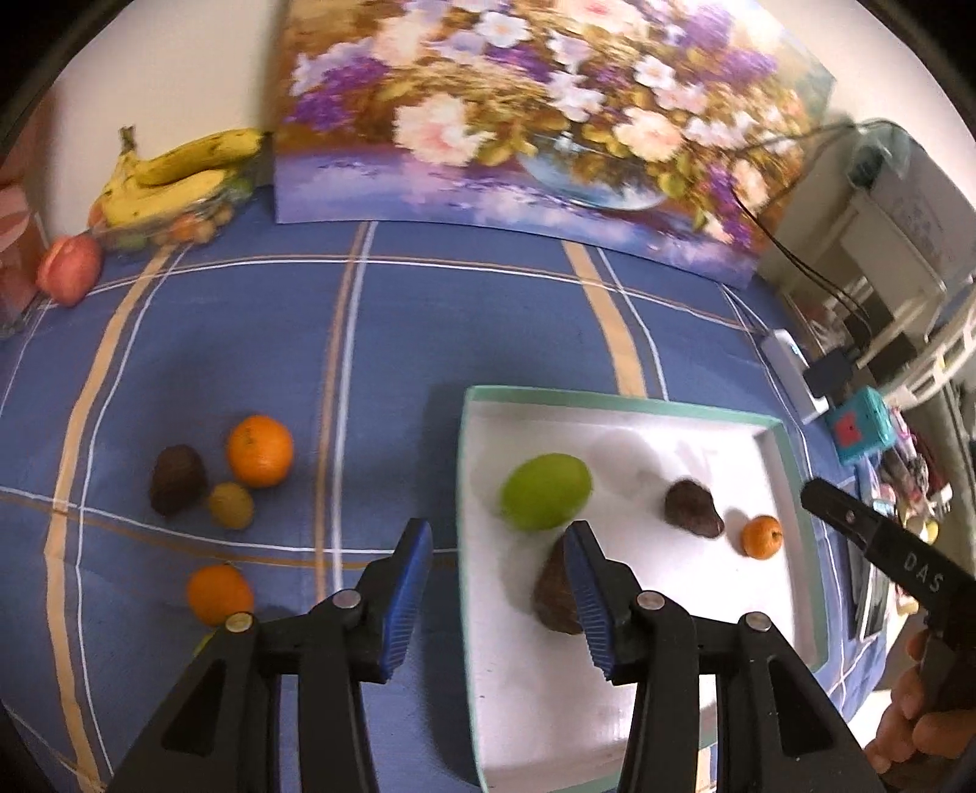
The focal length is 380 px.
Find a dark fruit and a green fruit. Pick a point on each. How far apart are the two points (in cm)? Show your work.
Dark fruit: pixel (554, 604), depth ≈ 16.1 cm
Green fruit: pixel (547, 491), depth ≈ 18.3 cm
Offset across the image ≈ 5.1 cm
Depth offset = 18.3 - 16.1 = 2.2 cm
Straight-line distance = sqrt(offset across the image^2 + depth offset^2) = sqrt(5.1^2 + 2.2^2) = 5.6 cm
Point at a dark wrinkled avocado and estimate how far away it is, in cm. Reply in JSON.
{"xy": [689, 507], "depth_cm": 20.8}
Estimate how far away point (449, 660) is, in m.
0.164
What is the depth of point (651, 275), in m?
0.365
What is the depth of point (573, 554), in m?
0.102
